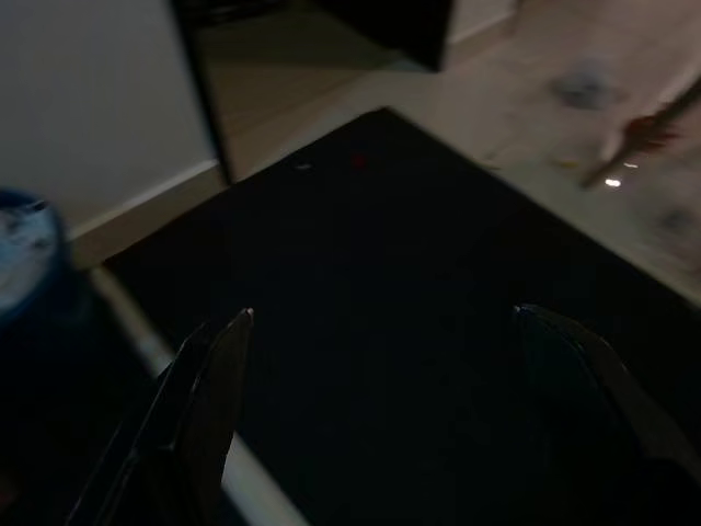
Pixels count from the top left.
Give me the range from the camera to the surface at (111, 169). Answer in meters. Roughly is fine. 0.84
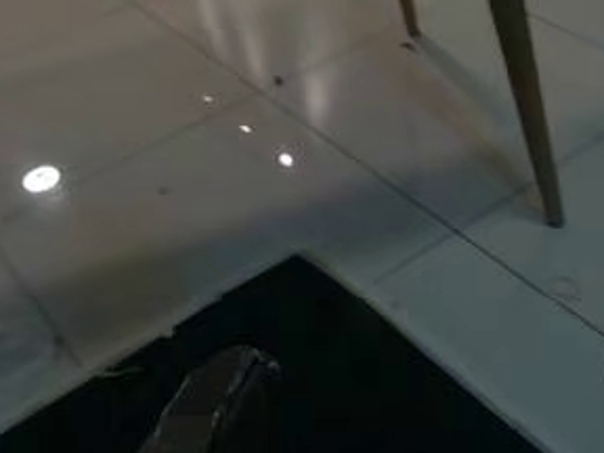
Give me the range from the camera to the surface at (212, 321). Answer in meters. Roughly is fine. 1.17
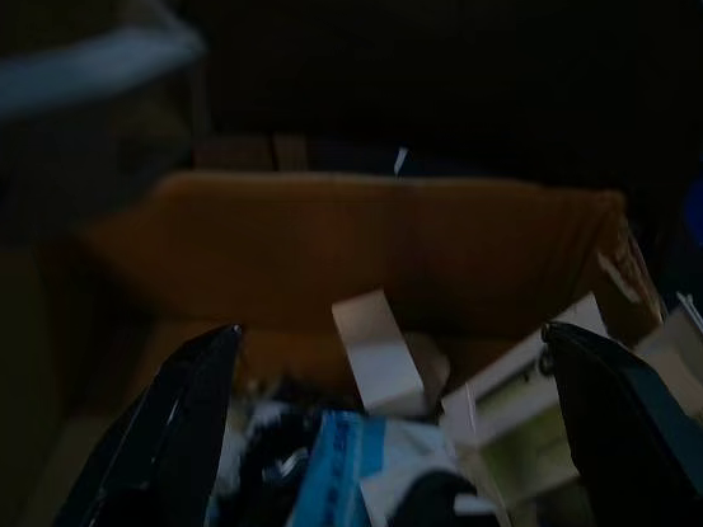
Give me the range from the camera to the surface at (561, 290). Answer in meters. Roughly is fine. 0.36
